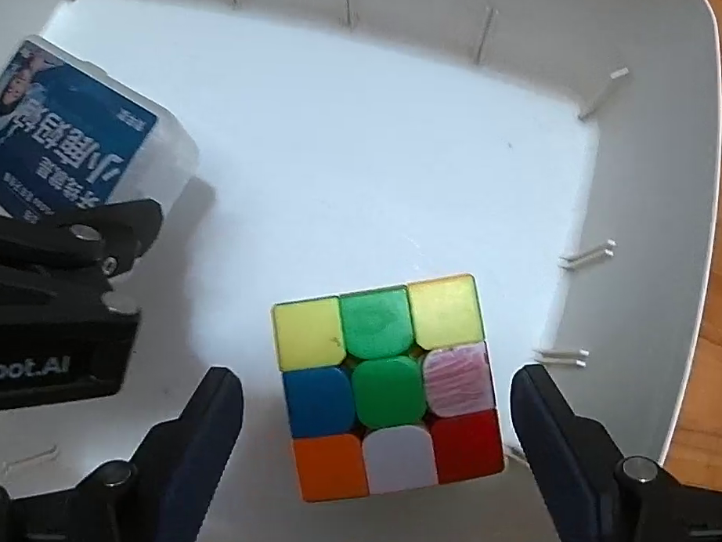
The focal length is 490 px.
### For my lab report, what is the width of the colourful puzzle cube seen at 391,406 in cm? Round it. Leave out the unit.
5

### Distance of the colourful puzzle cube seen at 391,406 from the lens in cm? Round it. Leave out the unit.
12

